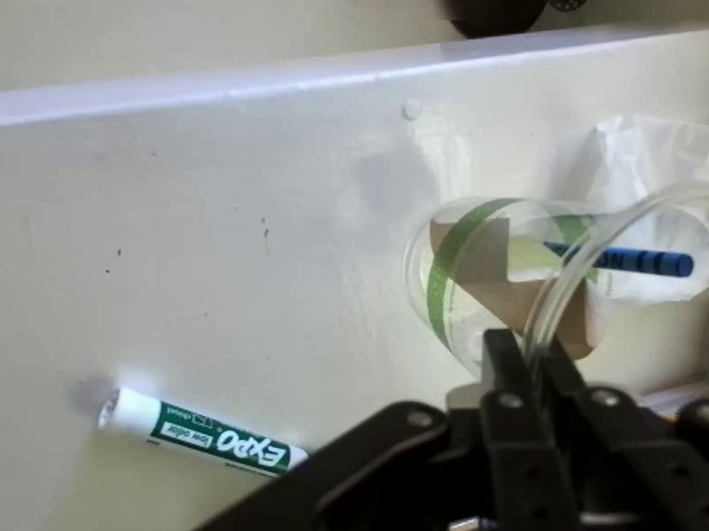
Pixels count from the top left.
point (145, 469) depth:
292 millimeters
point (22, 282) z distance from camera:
246 millimeters
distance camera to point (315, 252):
279 millimeters
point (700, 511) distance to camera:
84 millimeters
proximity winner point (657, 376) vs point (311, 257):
Point (311, 257)
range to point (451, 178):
286 millimeters
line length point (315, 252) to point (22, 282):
109 millimeters
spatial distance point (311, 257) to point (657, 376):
263 millimeters
